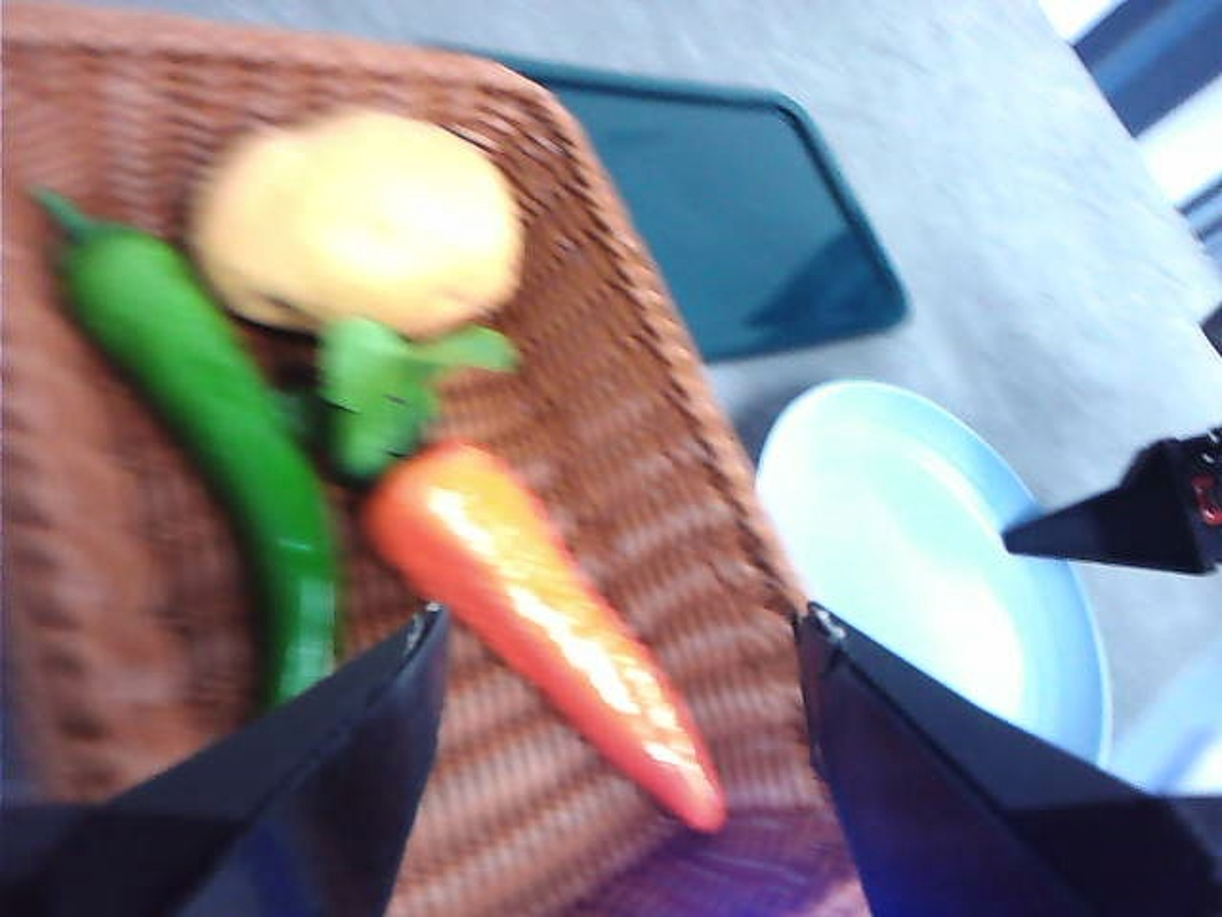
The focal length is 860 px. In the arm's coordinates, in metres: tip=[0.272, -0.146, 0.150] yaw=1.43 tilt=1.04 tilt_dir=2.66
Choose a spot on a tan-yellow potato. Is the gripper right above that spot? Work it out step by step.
Tan-yellow potato: pixel (359, 220)
Where the gripper would land: (374, 809)
Error right in the image ≈ -0.045 m
Error up in the image ≈ 0.132 m
Image right, in the arm's axes = (cos(yaw), sin(yaw)) = (cos(1.43), sin(1.43)) = (0.140, 0.990)
Image up, in the arm's axes = (-sin(yaw), cos(yaw)) = (-0.990, 0.140)
Move = error right * image right + error up * image up = -0.045 * (0.140, 0.990) + 0.132 * (-0.990, 0.140) = (-0.137, -0.026) m
Goal = tip + move = (0.272, -0.146) + (-0.137, -0.026) = (0.135, -0.172) m
Distance to move = sqrt((-0.137)^2 + (-0.026)^2) = 0.139 m
Lined up (within 0.02 m)? 0.139 >= 0.02, so no
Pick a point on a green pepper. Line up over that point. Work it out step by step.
Green pepper: pixel (212, 423)
Where the gripper would land: (374, 809)
Error right in the image ≈ -0.064 m
Error up in the image ≈ 0.077 m
Image right, in the arm's axes = (cos(yaw), sin(yaw)) = (cos(1.43), sin(1.43)) = (0.140, 0.990)
Image up, in the arm's axes = (-sin(yaw), cos(yaw)) = (-0.990, 0.140)
Move = error right * image right + error up * image up = -0.064 * (0.140, 0.990) + 0.077 * (-0.990, 0.140) = (-0.085, -0.053) m
Goal = tip + move = (0.272, -0.146) + (-0.085, -0.053) = (0.187, -0.199) m
Distance to move = sqrt((-0.085)^2 + (-0.053)^2) = 0.100 m
Lined up before the move (within 0.02 m)? 0.100 >= 0.02, so no
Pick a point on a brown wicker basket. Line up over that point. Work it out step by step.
Brown wicker basket: pixel (648, 438)
Where the gripper would land: (374, 809)
Error right in the image ≈ 0.061 m
Error up in the image ≈ 0.114 m
Image right, in the arm's axes = (cos(yaw), sin(yaw)) = (cos(1.43), sin(1.43)) = (0.140, 0.990)
Image up, in the arm's axes = (-sin(yaw), cos(yaw)) = (-0.990, 0.140)
Move = error right * image right + error up * image up = 0.061 * (0.140, 0.990) + 0.114 * (-0.990, 0.140) = (-0.104, 0.076) m
Goal = tip + move = (0.272, -0.146) + (-0.104, 0.076) = (0.168, -0.070) m
Distance to move = sqrt((-0.104)^2 + 0.076^2) = 0.129 m
Lined up before the move (within 0.02 m)? 0.129 >= 0.02, so no
